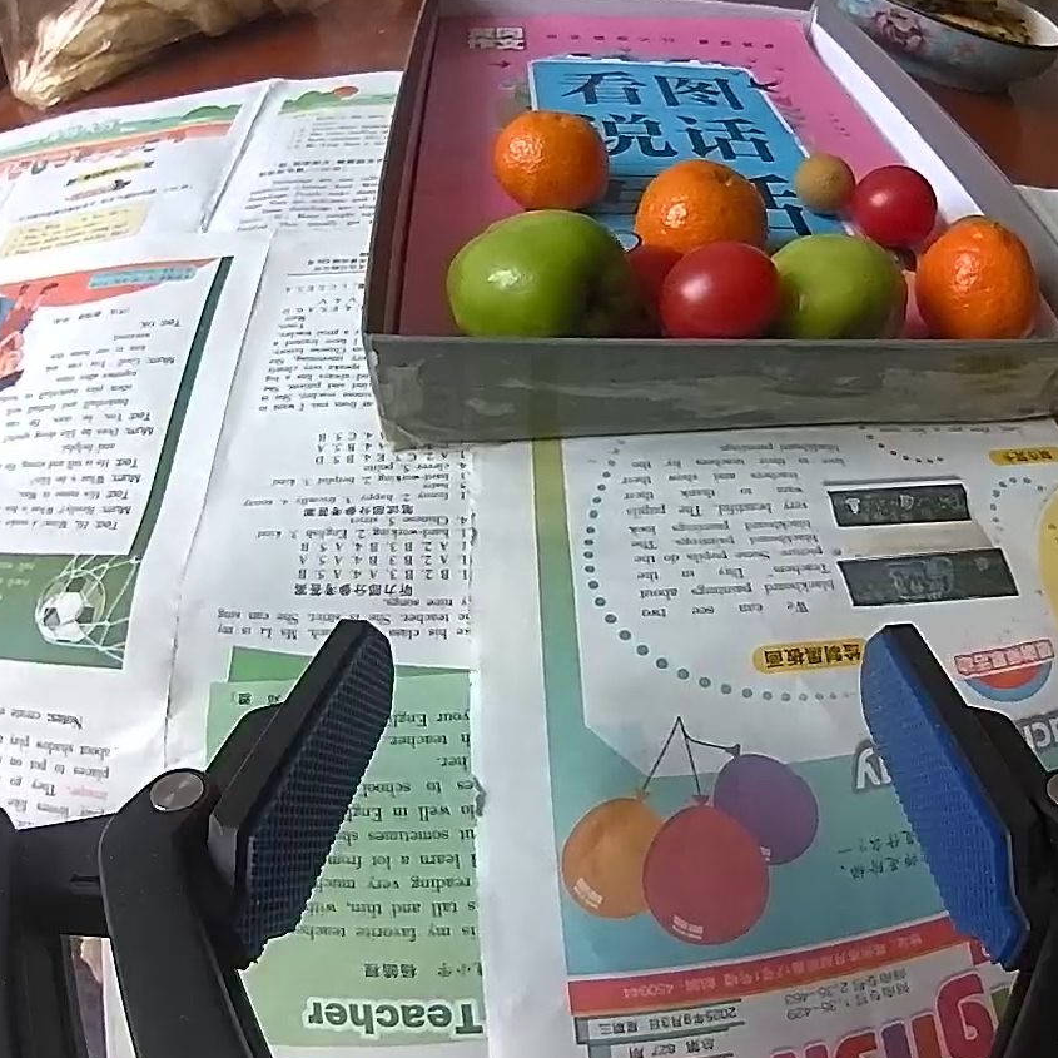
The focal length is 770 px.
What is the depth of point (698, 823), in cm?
14.7
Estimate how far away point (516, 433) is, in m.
0.21
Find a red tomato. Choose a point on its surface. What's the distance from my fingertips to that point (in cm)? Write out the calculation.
Where the fingertips would meet: pixel (633, 630), depth ~ 13.1 cm
Red tomato: pixel (723, 288), depth ~ 18.6 cm
Ahead = object depth - fingertip depth = 18.6 - 13.1 = 5.5 cm
Right of the fingertips ~ 2.2 cm
Down from the fingertips ~ -6.9 cm
Straight-line distance = sqrt(ahead**2 + right**2 + down**2) = sqrt(5.5**2 + 2.2**2 + (-6.9)**2) = 9.1 cm
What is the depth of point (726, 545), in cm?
19.4
